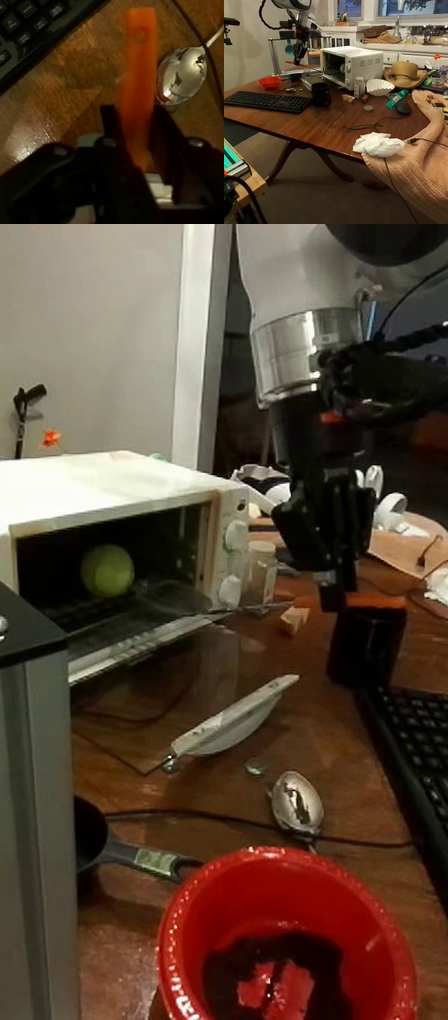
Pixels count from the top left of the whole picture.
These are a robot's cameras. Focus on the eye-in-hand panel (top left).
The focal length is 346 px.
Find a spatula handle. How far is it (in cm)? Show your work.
Pixel: (140, 38)
Edges: (118, 86), (155, 90)
Apparent size = √((155 − 118)² + (90 − 86)²) = 37 px
Physical size ≈ 1.6 cm
Depth = focal length × physical size ÷ apparent size = 346 × 1.6 ÷ 37 = 15.0 cm
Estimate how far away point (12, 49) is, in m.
0.31
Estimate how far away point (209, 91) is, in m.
0.34
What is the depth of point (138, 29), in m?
0.14
